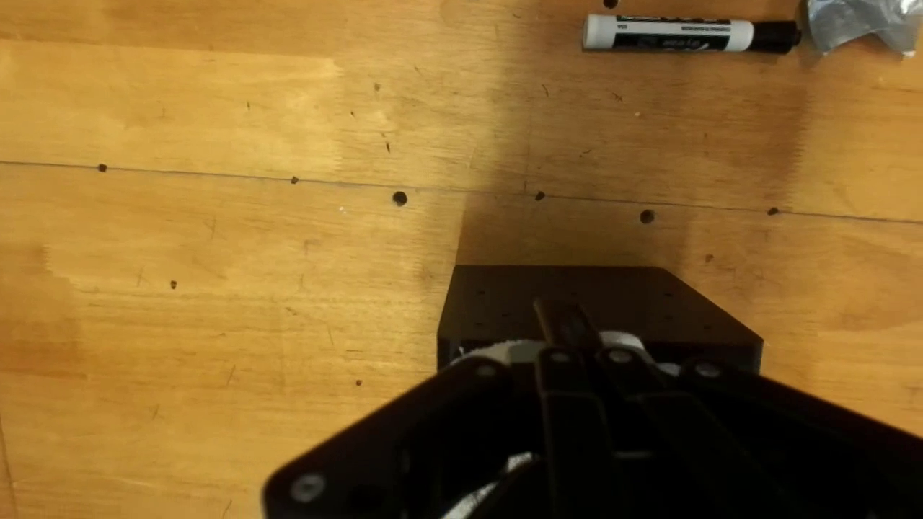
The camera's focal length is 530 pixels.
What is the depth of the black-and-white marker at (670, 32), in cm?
29.7
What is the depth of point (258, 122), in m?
0.337
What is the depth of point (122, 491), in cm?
40.5
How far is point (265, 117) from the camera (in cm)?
33.6
